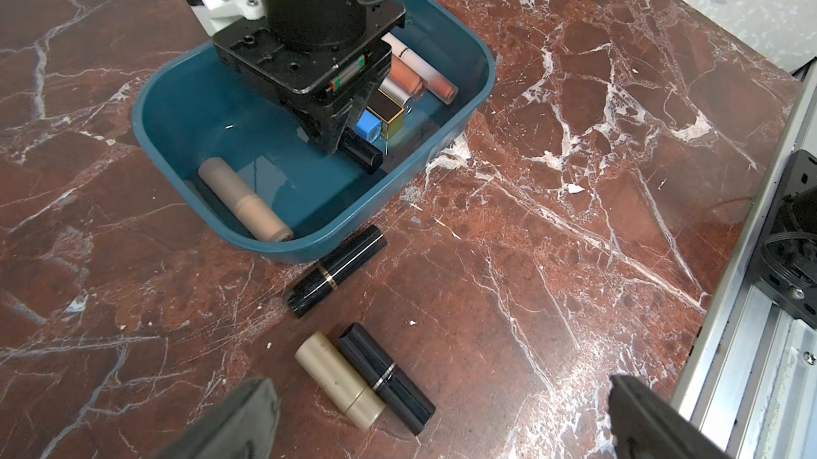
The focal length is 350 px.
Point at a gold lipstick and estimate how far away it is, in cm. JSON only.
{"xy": [340, 387], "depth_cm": 21.6}
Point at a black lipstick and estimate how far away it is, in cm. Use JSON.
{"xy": [362, 152], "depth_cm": 28.5}
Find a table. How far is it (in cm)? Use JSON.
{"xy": [588, 213], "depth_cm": 32.4}
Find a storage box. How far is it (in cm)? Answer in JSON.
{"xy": [173, 123], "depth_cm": 24.6}
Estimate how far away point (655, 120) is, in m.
0.394
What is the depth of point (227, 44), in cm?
18.8
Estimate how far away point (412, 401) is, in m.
0.220
